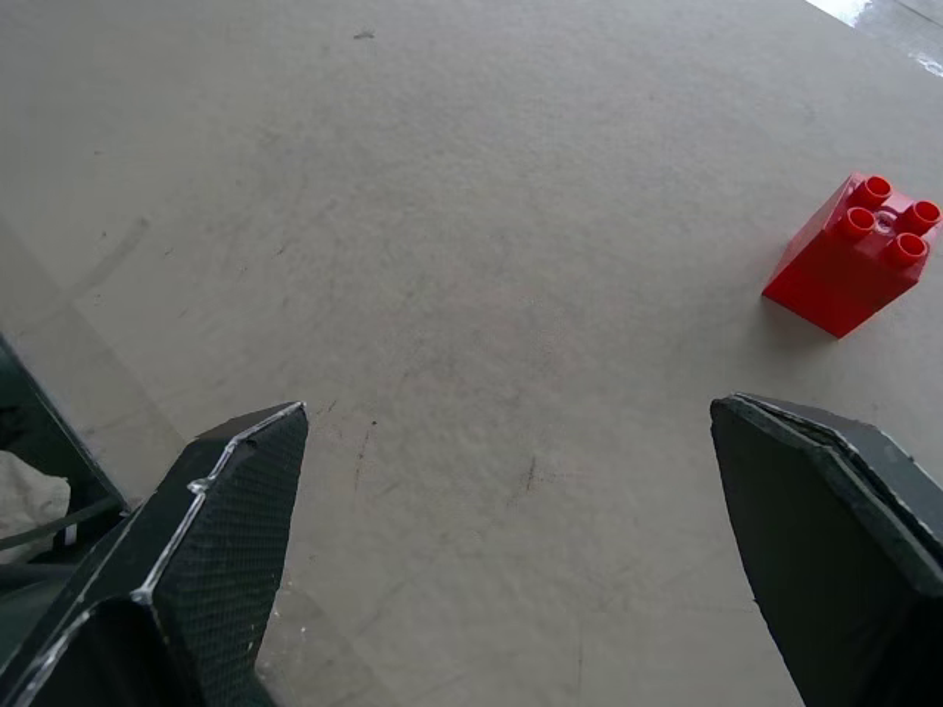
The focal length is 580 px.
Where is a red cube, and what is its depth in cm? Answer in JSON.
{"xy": [858, 251], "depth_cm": 17.0}
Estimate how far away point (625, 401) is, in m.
0.183
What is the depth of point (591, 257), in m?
0.206
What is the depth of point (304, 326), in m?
0.190
